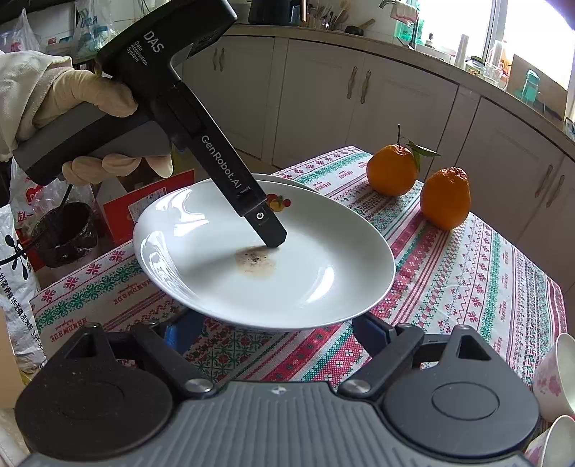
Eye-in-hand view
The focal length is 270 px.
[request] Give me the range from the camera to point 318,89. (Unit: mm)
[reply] around 993 millimeters
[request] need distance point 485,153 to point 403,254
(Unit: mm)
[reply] around 780 millimeters
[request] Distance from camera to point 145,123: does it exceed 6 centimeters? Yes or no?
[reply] yes
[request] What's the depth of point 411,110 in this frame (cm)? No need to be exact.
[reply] around 80 centimeters
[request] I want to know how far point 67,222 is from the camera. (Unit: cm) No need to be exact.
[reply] around 72 centimeters
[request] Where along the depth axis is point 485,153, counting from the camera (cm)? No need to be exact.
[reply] around 69 centimeters
